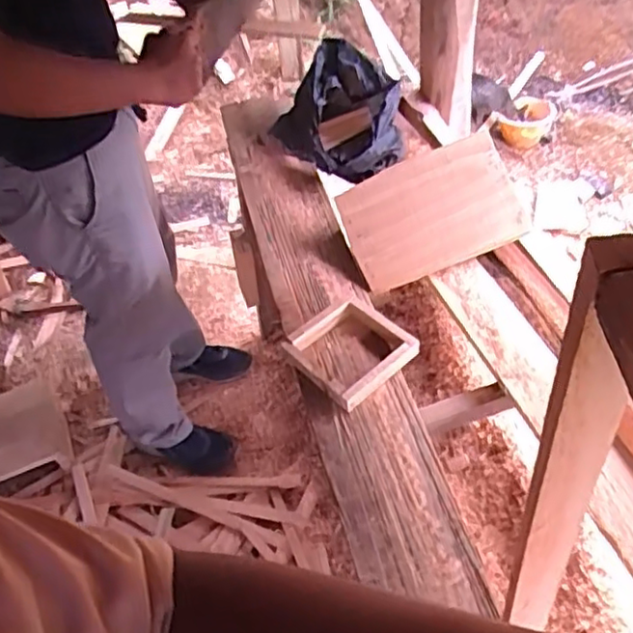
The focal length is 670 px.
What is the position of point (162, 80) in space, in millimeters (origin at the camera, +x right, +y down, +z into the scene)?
(-219, -337, 996)

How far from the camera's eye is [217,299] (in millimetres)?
2060

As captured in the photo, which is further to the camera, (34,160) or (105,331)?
(105,331)

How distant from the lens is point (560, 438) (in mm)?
414

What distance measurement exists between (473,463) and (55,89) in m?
0.940

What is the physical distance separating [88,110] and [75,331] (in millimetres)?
1222

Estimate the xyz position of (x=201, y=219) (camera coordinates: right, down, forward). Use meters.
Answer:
(-0.376, -0.315, 2.250)

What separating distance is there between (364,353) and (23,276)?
150.1cm

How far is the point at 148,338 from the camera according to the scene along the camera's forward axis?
1.353 m

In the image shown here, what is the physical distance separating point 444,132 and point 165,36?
2.195 ft

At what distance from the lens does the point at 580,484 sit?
46.5 centimetres

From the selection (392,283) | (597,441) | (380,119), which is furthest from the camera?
(380,119)

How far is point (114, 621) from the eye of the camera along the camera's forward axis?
0.278 meters

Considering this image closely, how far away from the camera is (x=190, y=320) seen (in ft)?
5.286

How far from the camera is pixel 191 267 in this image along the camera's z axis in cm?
211.0

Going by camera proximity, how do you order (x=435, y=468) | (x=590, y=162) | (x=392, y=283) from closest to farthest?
1. (x=435, y=468)
2. (x=392, y=283)
3. (x=590, y=162)

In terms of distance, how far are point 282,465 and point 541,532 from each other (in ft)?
3.803

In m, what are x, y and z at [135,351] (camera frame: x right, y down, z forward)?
(-0.368, 0.074, 1.393)

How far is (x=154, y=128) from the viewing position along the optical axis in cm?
233.7

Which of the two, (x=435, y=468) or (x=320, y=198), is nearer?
(x=435, y=468)

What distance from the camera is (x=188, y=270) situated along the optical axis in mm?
2098

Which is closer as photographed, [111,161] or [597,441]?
[597,441]

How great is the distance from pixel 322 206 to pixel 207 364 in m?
0.722
